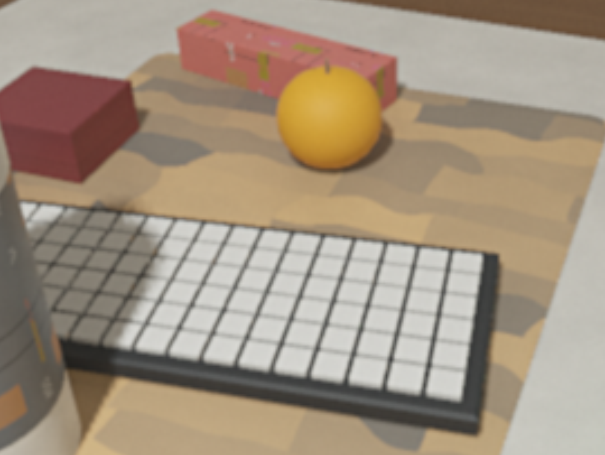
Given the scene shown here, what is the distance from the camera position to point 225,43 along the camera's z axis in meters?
0.733

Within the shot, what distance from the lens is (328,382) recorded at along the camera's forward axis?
1.502ft

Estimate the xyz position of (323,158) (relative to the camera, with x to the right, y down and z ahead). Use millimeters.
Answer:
(14, -47, 613)

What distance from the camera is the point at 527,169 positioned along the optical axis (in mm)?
628

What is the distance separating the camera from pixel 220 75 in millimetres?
756

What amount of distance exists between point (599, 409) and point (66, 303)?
28.6cm

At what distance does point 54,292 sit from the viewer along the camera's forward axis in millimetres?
520

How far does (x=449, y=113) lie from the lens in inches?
27.40

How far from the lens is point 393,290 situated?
0.507 m

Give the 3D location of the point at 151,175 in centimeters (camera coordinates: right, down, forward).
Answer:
(-10.8, -3.7, 64.6)

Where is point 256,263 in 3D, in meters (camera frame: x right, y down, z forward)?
(-0.027, 0.021, 0.532)

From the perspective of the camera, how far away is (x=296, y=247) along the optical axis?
54.2cm

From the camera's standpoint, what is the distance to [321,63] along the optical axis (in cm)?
68.9
